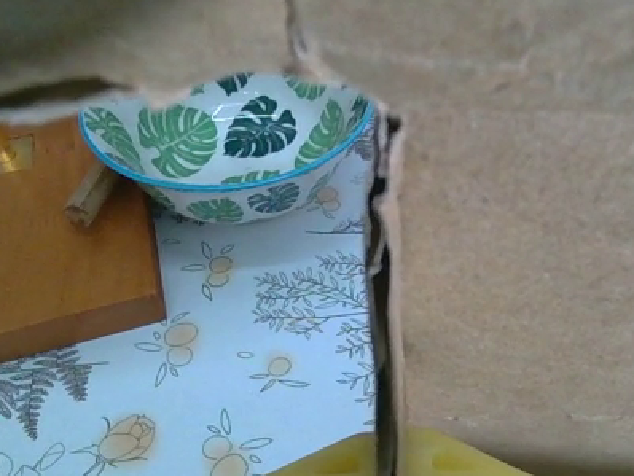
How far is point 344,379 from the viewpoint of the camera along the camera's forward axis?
234 millimetres

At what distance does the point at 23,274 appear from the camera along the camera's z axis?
0.842 ft

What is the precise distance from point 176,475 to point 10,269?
10.9cm

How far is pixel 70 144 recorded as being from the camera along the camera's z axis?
30.9 cm

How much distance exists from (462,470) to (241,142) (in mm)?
256

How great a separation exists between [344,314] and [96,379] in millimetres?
97

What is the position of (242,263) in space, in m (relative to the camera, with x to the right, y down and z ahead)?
(-0.032, 0.011, 0.276)

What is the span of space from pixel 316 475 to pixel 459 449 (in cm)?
1.9

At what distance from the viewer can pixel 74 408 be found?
0.236 meters

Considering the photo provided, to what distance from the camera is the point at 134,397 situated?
0.776ft

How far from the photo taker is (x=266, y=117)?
1.050 feet

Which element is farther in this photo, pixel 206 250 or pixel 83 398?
pixel 206 250

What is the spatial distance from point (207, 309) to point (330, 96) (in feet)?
0.376

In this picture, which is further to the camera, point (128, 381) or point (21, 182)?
point (21, 182)

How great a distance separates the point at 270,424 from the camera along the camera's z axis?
0.737 ft

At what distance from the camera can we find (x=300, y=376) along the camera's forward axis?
237 millimetres

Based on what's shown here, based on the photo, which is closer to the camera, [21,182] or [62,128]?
[21,182]

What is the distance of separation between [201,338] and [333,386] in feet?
0.188

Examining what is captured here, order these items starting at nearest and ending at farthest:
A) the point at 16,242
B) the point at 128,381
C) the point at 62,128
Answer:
1. the point at 128,381
2. the point at 16,242
3. the point at 62,128

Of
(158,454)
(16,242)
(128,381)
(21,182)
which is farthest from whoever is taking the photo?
(21,182)

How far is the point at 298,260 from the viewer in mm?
275

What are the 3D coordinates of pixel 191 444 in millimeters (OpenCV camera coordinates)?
(-43, 72, 222)

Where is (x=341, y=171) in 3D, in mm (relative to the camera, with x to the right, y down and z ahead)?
(13, -33, 312)
